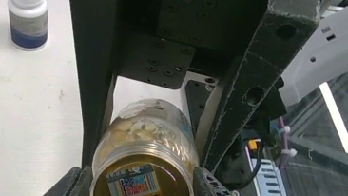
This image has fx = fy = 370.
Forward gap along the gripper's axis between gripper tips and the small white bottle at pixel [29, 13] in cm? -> Approximately 33.0 cm
